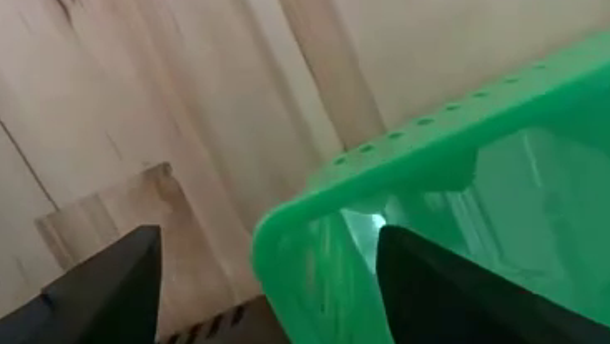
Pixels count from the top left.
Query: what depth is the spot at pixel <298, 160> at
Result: 149 mm.
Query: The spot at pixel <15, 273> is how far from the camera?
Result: 151 mm.
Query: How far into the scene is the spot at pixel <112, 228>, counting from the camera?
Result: 150 mm.
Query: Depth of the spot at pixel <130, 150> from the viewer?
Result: 144 mm.
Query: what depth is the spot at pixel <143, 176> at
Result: 146 mm.
